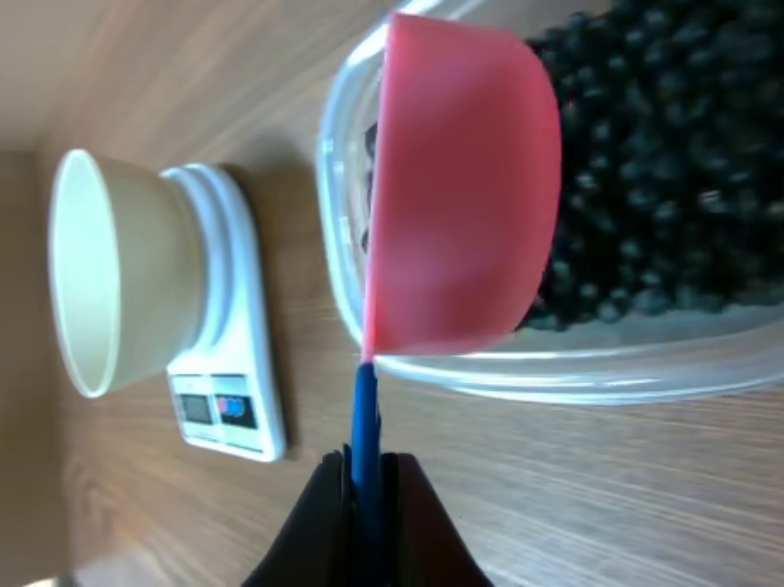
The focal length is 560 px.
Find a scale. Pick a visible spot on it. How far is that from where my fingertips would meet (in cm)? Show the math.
Where the fingertips would meet: pixel (370, 481), depth ≈ 9.5 cm
Scale: pixel (223, 371), depth ≈ 39.9 cm
Ahead = object depth - fingertip depth = 39.9 - 9.5 = 30.4 cm
Right of the fingertips ≈ -10.6 cm
Down from the fingertips ≈ 3.3 cm
Distance = sqrt(ahead^2 + right^2 + down^2) = sqrt(30.4^2 + (-10.6)^2 + 3.3^2) = 32.4 cm
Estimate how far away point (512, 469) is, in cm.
23.8
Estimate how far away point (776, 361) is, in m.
0.101
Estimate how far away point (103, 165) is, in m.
0.336
